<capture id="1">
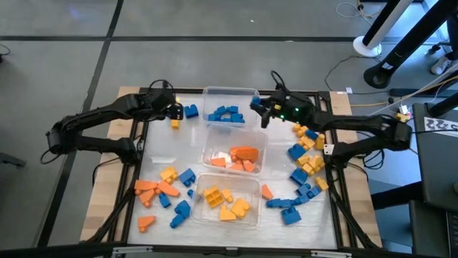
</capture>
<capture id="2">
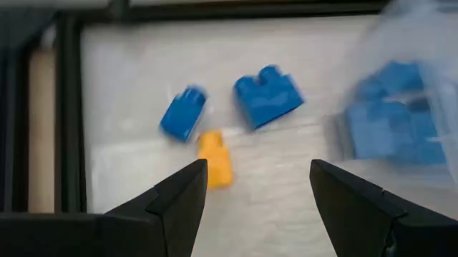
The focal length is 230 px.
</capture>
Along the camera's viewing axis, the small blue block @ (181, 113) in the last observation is 24.1 centimetres out.
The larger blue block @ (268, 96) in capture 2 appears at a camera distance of 25.6 centimetres.
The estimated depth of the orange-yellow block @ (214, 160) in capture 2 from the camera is 23.8 centimetres.
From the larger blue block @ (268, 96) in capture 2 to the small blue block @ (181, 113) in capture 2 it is 9.6 centimetres.
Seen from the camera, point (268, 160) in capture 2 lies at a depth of 27.7 centimetres.
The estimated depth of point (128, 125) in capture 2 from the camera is 26.5 centimetres.
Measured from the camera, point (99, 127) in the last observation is 25.9 centimetres away.
